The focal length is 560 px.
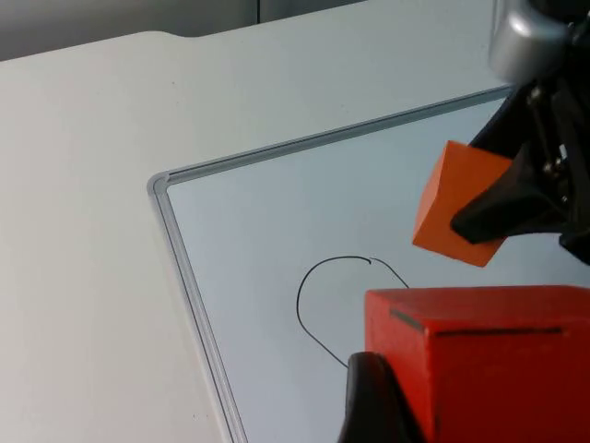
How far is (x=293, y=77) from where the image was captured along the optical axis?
65.1 centimetres

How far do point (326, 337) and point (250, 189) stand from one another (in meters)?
0.168

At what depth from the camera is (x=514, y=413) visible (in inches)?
3.47

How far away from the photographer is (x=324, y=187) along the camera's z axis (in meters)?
0.556

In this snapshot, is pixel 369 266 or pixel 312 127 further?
pixel 312 127

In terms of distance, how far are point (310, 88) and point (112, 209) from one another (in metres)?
0.259

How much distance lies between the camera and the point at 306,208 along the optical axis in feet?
1.775

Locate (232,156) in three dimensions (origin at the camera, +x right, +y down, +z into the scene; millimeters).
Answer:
(-66, -76, 572)

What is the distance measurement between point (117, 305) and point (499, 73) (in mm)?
369

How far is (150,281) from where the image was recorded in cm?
49.5

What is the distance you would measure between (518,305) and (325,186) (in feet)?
1.490

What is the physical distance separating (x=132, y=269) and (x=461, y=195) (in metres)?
0.300

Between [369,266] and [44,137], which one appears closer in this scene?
[369,266]

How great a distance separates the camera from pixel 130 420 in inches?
16.93

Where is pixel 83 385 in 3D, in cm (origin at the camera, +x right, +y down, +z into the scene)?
(-16.6, 11.9, 44.3)

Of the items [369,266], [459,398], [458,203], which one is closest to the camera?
[459,398]

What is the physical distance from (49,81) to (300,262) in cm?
35.4

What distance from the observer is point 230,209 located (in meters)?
0.536

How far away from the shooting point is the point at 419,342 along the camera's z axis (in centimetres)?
9.3

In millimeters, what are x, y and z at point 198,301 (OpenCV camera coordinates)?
(-84, 60, 483)

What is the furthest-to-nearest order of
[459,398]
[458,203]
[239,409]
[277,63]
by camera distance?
[277,63], [239,409], [458,203], [459,398]

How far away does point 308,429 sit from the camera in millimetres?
429

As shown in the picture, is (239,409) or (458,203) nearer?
(458,203)
